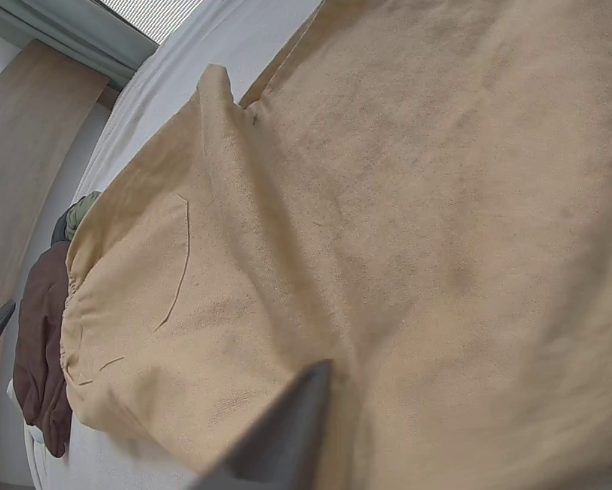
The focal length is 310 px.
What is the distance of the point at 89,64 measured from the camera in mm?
1050

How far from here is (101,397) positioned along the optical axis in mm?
169

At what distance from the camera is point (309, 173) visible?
0.483 feet

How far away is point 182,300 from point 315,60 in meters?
0.18

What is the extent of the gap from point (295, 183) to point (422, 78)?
7.8cm

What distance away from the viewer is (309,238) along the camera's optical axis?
145 millimetres

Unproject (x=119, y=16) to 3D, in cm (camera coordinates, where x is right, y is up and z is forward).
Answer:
(-80.5, 88.0, 99.0)

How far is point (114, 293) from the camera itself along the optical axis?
0.24 m

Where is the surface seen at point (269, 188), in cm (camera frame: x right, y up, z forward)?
(-1.8, 2.8, 15.4)

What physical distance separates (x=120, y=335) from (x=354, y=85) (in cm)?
24.5

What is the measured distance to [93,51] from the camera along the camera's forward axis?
1002 millimetres

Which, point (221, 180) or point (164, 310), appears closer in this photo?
point (221, 180)

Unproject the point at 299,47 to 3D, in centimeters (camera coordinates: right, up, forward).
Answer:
(-0.9, 13.1, 18.6)

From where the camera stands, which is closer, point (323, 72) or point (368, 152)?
point (368, 152)

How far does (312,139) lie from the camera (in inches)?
6.04

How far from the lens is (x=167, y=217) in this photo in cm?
21.8

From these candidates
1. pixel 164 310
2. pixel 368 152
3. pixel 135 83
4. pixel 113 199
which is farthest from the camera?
pixel 135 83

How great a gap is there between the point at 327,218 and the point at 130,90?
118.8 cm

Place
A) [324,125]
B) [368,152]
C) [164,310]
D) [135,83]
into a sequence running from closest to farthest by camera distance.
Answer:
[368,152], [324,125], [164,310], [135,83]

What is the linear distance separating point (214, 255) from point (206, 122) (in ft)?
0.27

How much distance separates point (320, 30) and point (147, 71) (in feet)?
3.08

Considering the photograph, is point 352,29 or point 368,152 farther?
point 352,29

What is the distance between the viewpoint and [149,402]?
14.9cm
